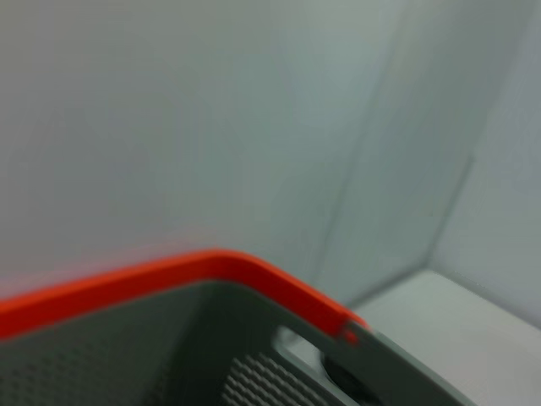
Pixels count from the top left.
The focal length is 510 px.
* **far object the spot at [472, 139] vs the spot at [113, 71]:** the spot at [472, 139]
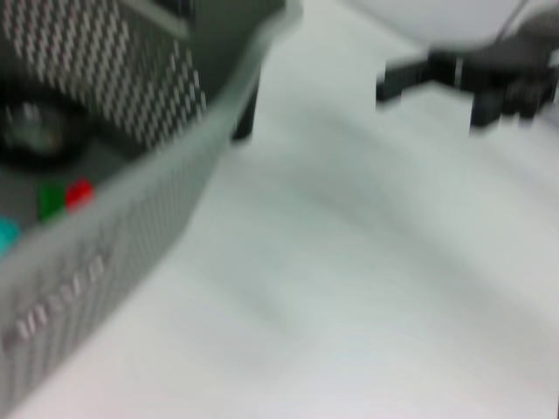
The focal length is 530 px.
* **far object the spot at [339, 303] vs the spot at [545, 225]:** the spot at [545, 225]
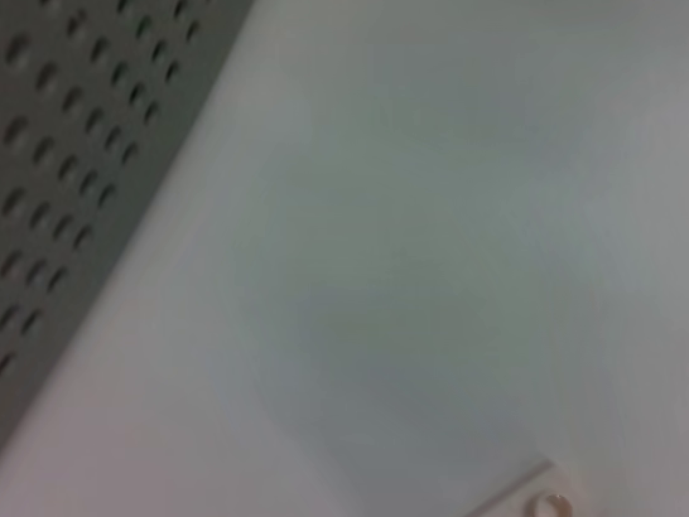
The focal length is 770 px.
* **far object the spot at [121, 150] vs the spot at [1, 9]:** the spot at [121, 150]
